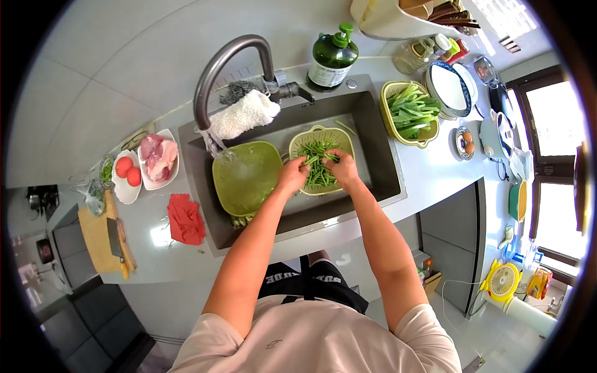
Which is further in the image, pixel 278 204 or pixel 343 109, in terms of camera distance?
pixel 343 109

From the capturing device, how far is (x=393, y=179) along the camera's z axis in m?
0.581

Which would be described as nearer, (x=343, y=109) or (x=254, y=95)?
(x=254, y=95)

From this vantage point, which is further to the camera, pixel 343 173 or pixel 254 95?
pixel 343 173

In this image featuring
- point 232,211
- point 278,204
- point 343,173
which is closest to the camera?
point 278,204

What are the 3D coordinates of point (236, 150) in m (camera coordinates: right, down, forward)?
(-0.215, -0.135, 0.644)

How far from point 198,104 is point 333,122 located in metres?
0.611

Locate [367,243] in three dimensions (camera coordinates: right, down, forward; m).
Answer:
(0.167, 0.131, 0.419)

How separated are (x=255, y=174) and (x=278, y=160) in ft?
0.323

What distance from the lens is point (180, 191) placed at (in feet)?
1.731

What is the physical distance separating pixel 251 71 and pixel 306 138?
345 mm

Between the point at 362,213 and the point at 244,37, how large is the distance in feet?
1.422

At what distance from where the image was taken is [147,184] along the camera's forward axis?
0.463 m

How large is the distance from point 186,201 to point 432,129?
0.828 m

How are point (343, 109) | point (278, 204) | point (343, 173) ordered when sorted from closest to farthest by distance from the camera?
1. point (278, 204)
2. point (343, 173)
3. point (343, 109)

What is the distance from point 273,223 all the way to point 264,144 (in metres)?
0.326

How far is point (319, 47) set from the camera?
1.182 ft

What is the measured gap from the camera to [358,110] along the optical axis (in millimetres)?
684

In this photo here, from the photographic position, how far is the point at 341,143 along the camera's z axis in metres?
0.713

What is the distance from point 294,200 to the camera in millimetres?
748

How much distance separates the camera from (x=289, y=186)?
47.1 cm

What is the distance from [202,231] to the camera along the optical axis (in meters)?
0.535

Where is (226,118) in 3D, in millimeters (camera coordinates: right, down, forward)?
(-159, -158, 389)
